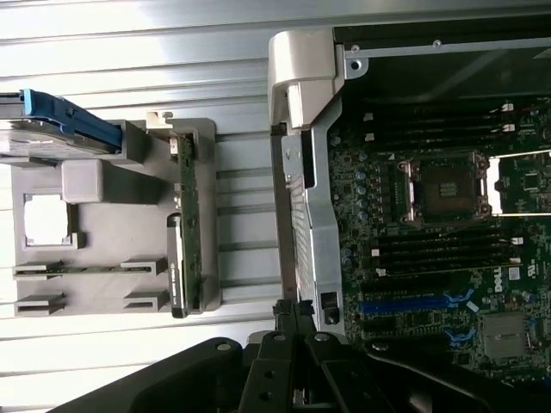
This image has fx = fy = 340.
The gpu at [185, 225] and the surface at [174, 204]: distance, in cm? ~8.0 centimeters
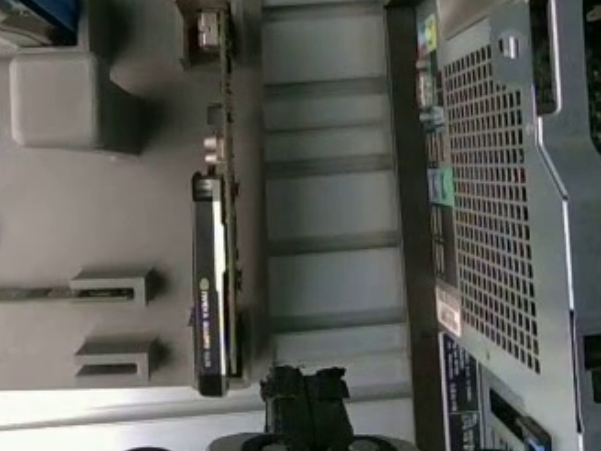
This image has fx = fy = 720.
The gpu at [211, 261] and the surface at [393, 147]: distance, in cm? ~12.0 centimeters
